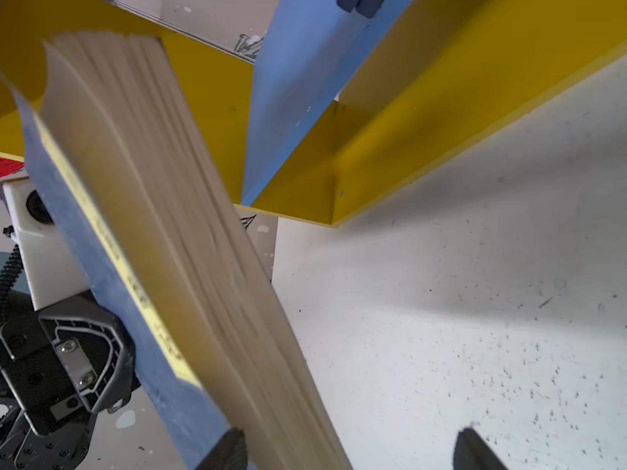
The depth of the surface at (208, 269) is 11.6 centimeters.
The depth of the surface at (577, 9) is 20.8 centimeters.
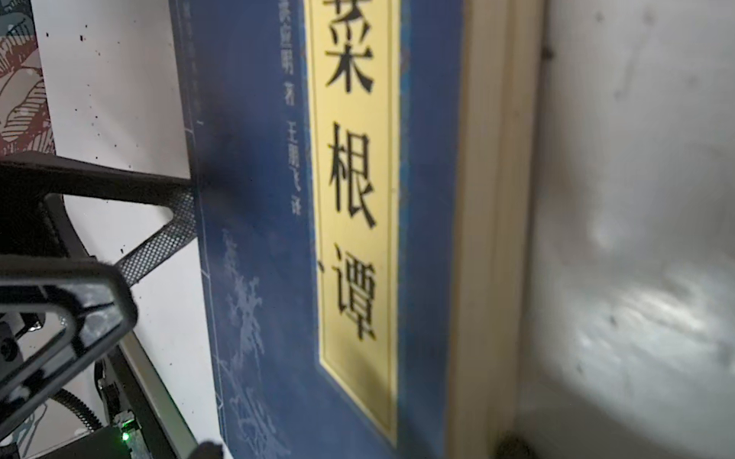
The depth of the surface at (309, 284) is 11.9 centimeters.
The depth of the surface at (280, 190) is 12.0 centimeters.
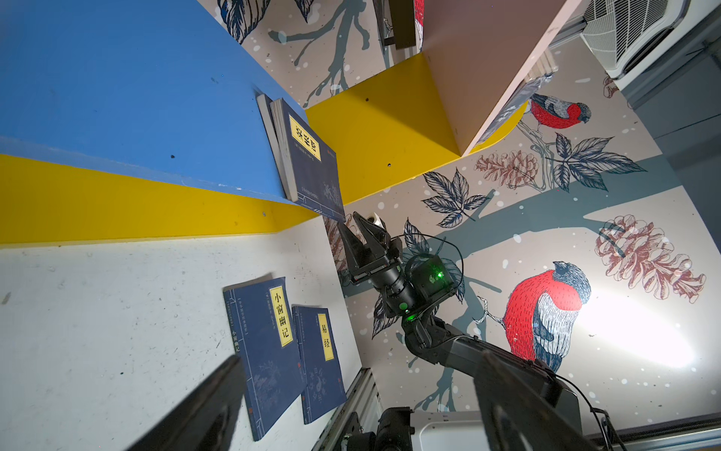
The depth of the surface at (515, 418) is 7.1 centimeters.
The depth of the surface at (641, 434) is 61.8 centimeters.
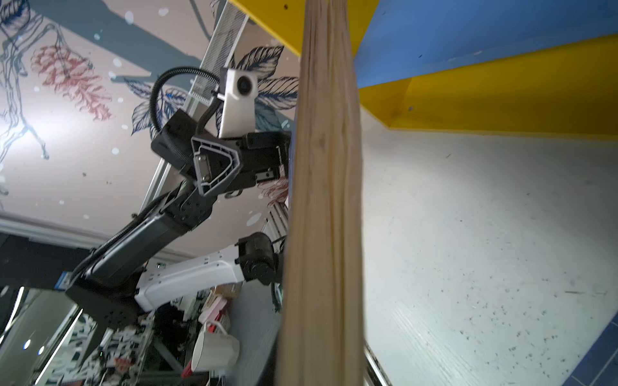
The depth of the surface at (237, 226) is 79.2 centimeters.
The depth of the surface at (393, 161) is 40.4 centimeters.
